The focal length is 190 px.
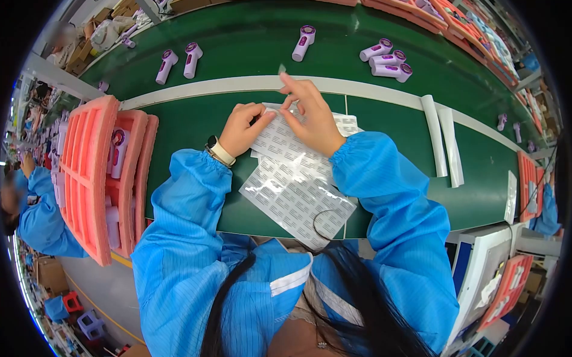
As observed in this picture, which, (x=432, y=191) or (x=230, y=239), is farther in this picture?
(x=230, y=239)

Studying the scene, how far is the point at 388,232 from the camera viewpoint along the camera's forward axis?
0.873 feet

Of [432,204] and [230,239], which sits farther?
[230,239]

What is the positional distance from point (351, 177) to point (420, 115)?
0.276 meters

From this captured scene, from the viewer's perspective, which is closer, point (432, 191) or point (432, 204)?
point (432, 204)

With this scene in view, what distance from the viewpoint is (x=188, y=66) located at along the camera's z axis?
34.1cm

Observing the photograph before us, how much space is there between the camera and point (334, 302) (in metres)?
0.175

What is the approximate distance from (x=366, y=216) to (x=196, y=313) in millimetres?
327

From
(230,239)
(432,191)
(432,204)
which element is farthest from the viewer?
(230,239)

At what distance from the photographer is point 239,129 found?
286 mm

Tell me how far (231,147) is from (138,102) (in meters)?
0.366

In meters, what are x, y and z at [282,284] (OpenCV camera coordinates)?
(-0.004, 0.113, 0.176)

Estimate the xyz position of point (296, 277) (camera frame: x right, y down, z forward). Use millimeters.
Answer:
(12, 112, 190)

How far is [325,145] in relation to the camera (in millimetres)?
278

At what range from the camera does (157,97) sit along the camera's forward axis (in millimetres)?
359

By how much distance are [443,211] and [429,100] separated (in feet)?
0.884

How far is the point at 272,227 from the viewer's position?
0.338 meters

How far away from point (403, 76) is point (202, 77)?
492mm

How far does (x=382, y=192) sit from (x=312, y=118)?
0.157m

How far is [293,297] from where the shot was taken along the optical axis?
17.3 centimetres

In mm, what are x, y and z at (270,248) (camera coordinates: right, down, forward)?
(-32, 144, 366)

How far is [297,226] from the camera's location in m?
0.339

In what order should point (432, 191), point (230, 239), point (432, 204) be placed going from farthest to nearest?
point (230, 239)
point (432, 191)
point (432, 204)
